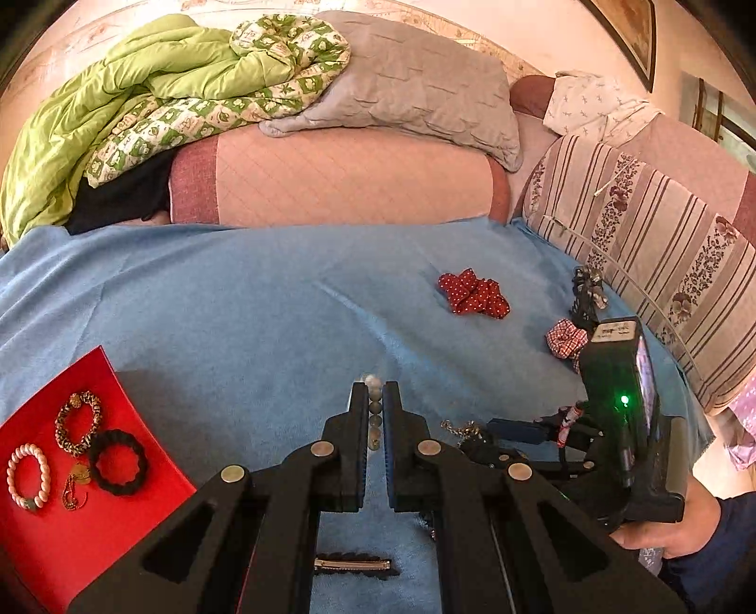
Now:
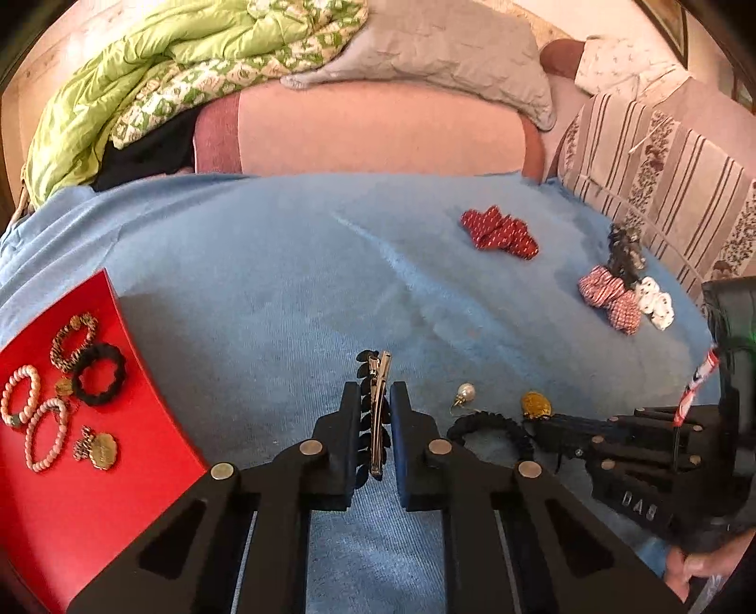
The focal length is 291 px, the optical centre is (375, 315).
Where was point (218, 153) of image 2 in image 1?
[195, 202]
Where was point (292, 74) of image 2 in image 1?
[271, 120]
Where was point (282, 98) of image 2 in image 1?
[260, 145]
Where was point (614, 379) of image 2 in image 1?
hidden
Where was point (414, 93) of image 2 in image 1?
[389, 141]
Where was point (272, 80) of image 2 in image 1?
[251, 124]
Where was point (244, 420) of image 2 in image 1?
hidden
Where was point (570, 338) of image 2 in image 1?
[538, 394]
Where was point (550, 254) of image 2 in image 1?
[519, 309]
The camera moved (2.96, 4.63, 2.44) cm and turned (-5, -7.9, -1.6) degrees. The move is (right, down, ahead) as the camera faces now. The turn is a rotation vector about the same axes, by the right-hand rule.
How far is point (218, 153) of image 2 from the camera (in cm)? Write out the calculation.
Match in image 1: (195, 202)
Lens distortion: too large to triangulate
Depth by eye ≈ 41.1 cm
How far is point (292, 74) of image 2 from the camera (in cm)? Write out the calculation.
Match in image 1: (271, 120)
Lens distortion: too large to triangulate
Depth by eye ≈ 37.8 cm
